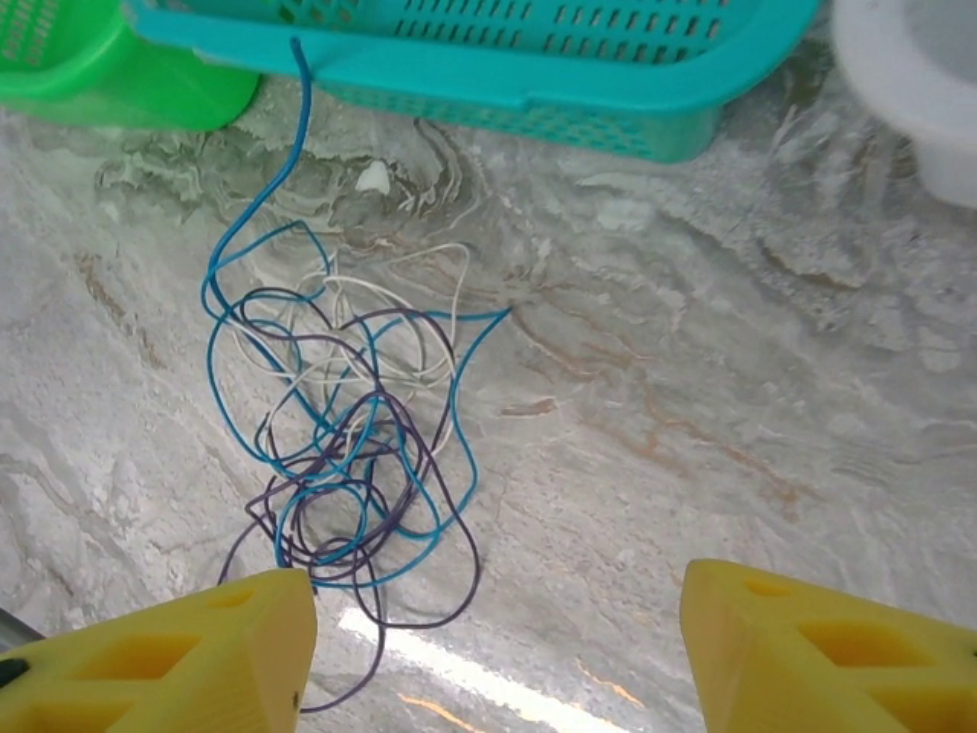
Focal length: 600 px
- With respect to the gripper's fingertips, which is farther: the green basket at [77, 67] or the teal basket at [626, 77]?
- the green basket
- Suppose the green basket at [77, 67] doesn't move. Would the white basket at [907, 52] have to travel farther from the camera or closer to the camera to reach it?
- farther
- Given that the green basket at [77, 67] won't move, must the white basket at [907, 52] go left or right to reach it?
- left
